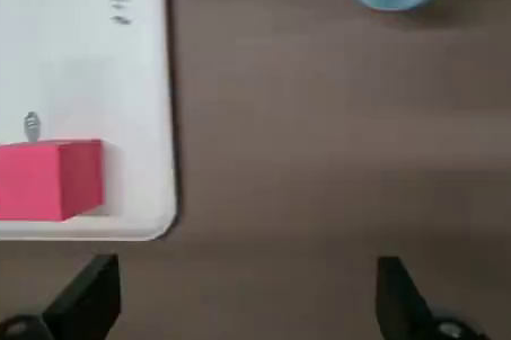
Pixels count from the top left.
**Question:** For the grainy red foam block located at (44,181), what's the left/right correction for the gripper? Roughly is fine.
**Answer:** left by 0.17 m

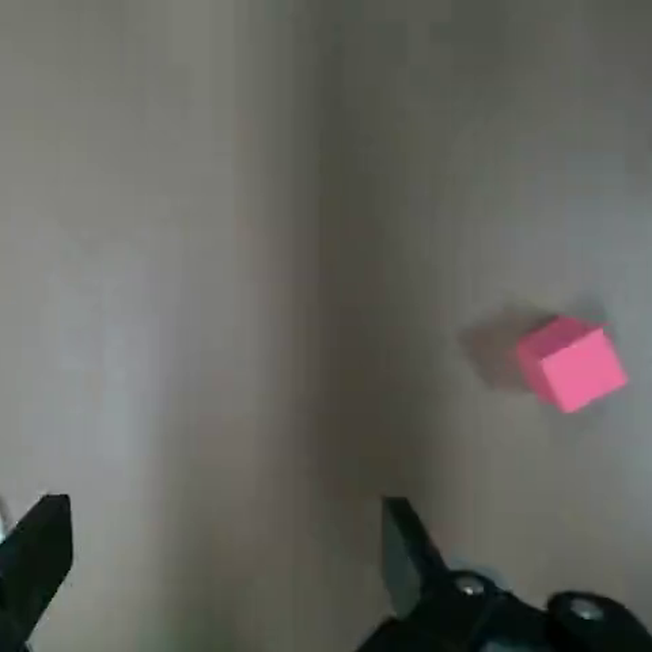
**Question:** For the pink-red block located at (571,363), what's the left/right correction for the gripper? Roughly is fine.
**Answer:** right by 0.28 m

